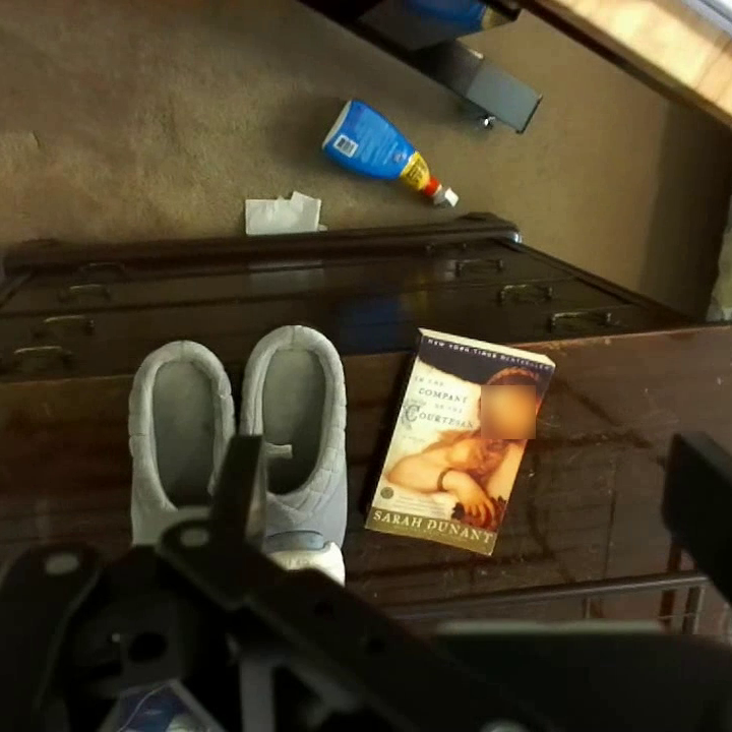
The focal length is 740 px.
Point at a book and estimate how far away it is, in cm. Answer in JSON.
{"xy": [479, 382], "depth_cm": 69.6}
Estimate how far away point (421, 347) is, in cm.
67.8
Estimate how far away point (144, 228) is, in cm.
137.8
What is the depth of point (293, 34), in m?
1.307
